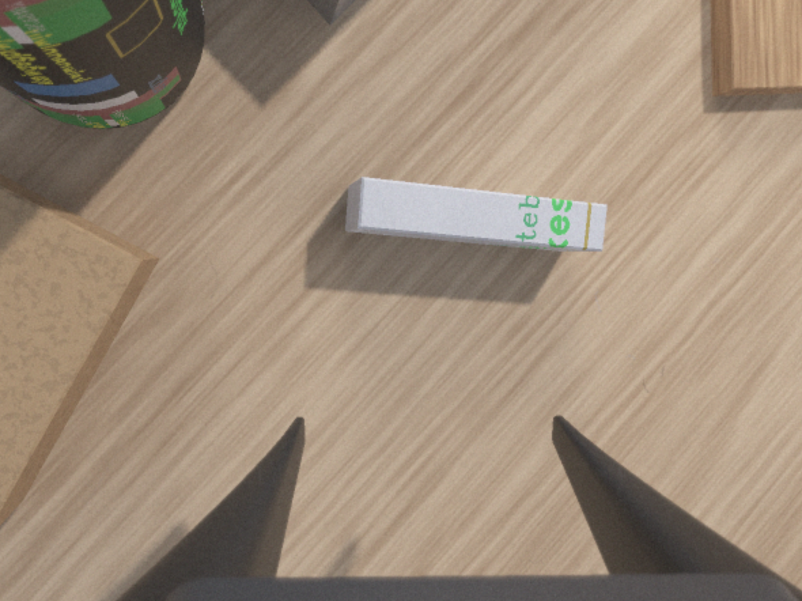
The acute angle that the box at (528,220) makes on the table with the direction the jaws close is 5 deg.
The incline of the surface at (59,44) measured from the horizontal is 90 deg.
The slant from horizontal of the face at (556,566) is 0 deg.
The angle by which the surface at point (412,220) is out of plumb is 90 deg.
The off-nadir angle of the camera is 14 deg.
